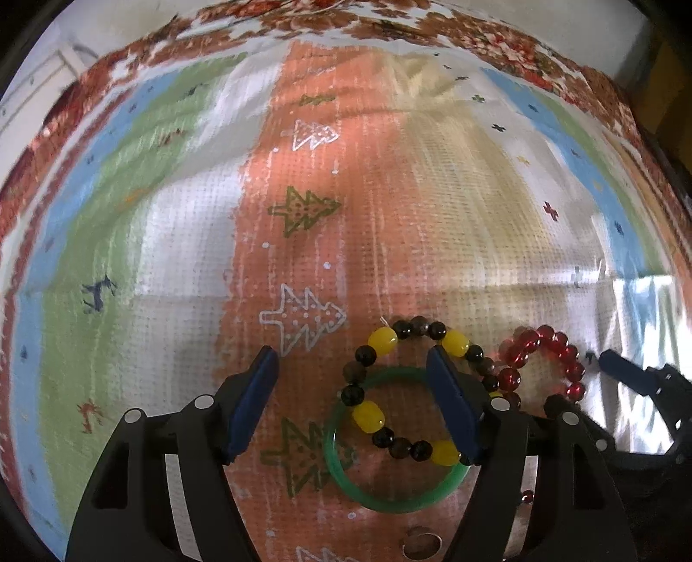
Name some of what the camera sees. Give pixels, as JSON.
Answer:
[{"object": "small silver ring", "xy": [421, 546]}, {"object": "green bangle", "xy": [396, 506]}, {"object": "yellow-and-black bead bracelet", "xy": [368, 417]}, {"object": "red bead bracelet", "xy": [545, 361]}]

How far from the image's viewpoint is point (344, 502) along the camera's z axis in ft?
0.300

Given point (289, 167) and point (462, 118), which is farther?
point (462, 118)

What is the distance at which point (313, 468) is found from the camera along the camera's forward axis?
98mm

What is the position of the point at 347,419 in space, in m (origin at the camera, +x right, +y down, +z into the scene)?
(-0.002, 0.061, 0.110)

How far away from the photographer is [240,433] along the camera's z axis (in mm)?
67

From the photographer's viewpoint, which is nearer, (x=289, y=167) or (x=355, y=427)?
(x=355, y=427)

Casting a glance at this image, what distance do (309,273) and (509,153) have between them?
20.9cm

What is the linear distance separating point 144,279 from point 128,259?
0.024m

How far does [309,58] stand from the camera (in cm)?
24.0

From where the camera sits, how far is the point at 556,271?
14.3 cm

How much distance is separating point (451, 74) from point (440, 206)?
0.895 feet

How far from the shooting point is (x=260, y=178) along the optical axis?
0.157 m

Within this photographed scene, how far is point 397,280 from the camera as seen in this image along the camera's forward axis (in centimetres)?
13.7

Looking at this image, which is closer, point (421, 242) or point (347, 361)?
point (347, 361)

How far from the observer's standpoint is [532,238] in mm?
152

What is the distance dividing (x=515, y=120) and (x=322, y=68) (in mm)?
231

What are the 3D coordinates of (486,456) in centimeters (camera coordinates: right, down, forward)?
(3.7, 4.7, 5.5)
